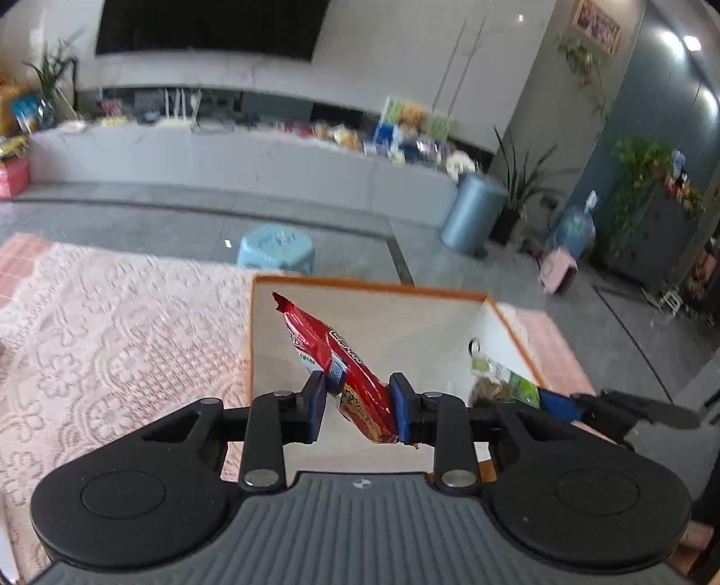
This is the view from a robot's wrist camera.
(1) Is pixel (205, 200) at less than 2.4 feet from the camera? True or false?
Solution: false
(2) Find the distance between pixel (510, 272) and pixel (482, 350). Roughly is fine. Spell it out.
Solution: five feet
(3) For pixel (494, 369) and pixel (510, 272), which is farther from the camera?
Solution: pixel (510, 272)
(4) Is pixel (583, 158) nearer to the point the photo was taken from than pixel (482, 350)? True or false?
Solution: false
(5) dist pixel (205, 200) to pixel (367, 158)? Roughly is fine. Spell it out.
Solution: three feet
(6) I need to know if pixel (451, 214) is closer than 7 feet to the camera. True or false?
Solution: true
(7) How far are pixel (583, 158) and pixel (451, 214) from each other? Roughly is fine. Spell it out.
Solution: four feet
(8) Checking: how far is pixel (367, 158) from my camera right now? Roughly is fine. Spell it out.
Solution: five feet
